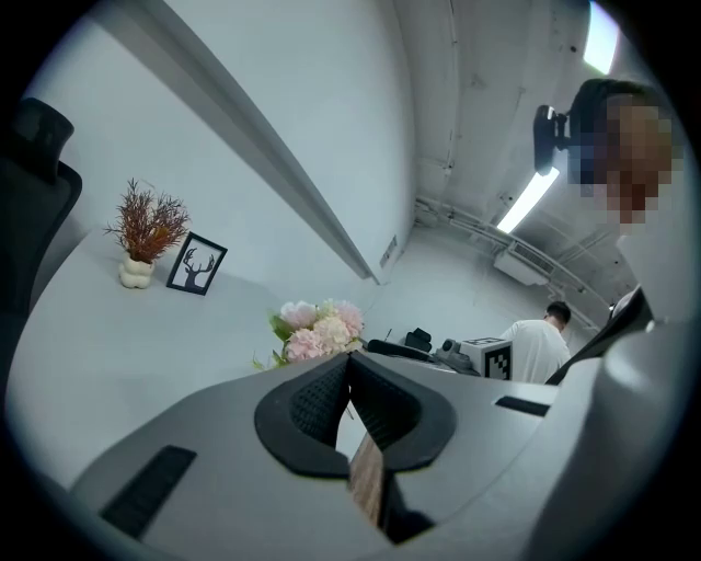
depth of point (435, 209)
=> 264.7 centimetres
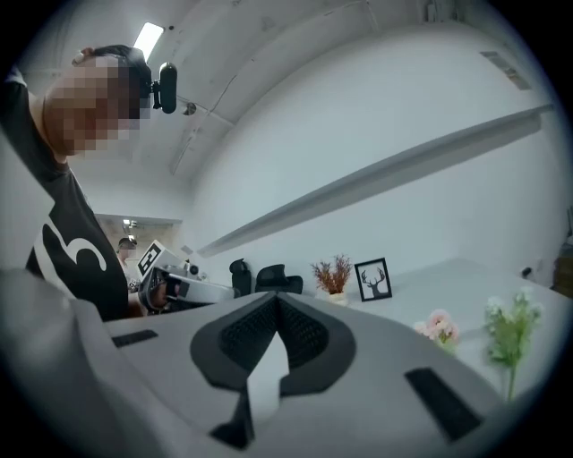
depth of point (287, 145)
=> 110.0 centimetres
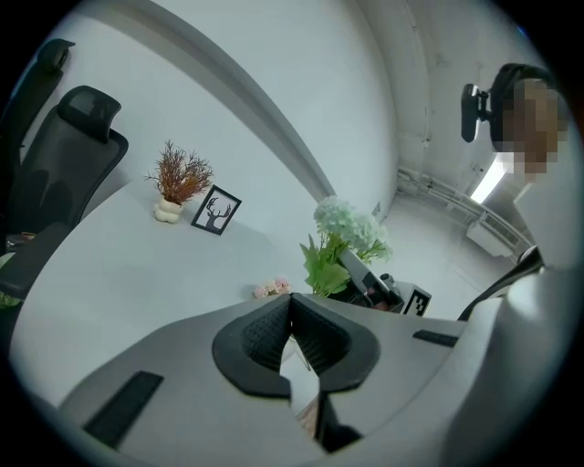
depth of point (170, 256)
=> 30.4 centimetres
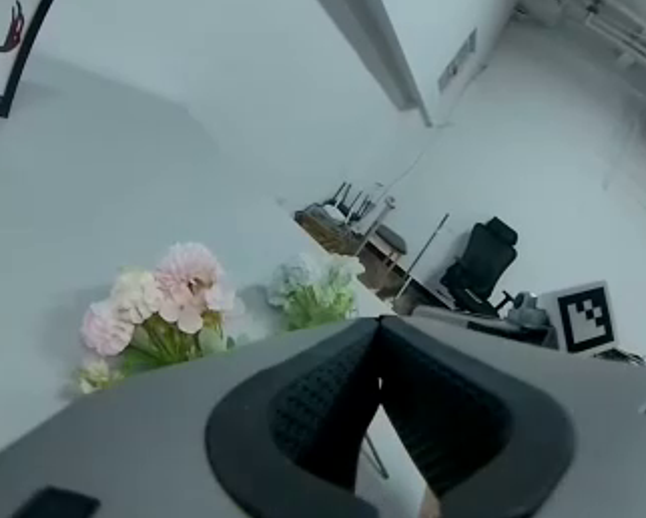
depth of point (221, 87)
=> 91.8 centimetres
